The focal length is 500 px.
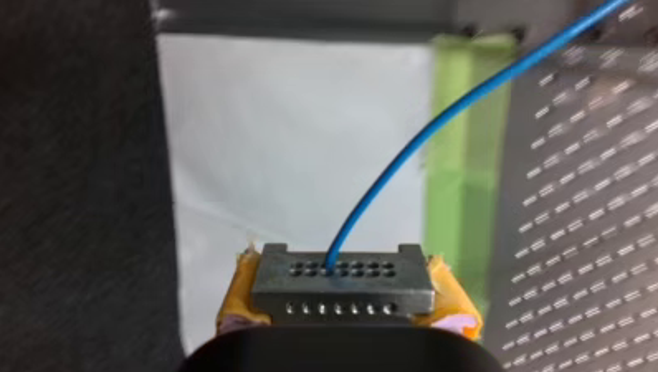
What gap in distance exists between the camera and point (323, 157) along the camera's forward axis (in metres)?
0.412

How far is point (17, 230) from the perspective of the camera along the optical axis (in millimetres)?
445

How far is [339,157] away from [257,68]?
0.341ft

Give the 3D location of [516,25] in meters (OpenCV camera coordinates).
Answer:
(0.113, -0.096, 0.303)

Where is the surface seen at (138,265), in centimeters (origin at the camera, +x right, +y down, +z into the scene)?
(-21.1, 8.8, 55.3)

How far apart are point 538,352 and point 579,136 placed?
16.3 centimetres

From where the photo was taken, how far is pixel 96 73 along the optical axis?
456 millimetres

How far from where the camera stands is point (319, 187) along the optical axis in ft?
1.391

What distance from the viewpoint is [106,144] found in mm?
484

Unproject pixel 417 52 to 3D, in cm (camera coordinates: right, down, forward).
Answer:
(6.0, -9.1, 34.2)

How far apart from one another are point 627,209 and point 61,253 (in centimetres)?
47.8

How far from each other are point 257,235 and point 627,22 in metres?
0.346

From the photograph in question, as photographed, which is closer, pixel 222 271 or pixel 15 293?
pixel 15 293

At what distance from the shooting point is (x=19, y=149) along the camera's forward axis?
42.5cm

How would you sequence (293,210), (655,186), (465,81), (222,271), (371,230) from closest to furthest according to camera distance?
(655,186), (465,81), (371,230), (293,210), (222,271)

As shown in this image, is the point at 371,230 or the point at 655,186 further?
the point at 371,230

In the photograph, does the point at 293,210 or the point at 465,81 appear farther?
the point at 293,210

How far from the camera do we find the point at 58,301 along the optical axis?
495mm

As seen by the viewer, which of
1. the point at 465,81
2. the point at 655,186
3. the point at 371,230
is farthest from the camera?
the point at 371,230

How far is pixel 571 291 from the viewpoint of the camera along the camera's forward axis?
1.097ft

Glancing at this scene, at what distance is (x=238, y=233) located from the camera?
0.503 metres

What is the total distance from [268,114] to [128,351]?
0.343 metres

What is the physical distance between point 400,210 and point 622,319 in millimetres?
165
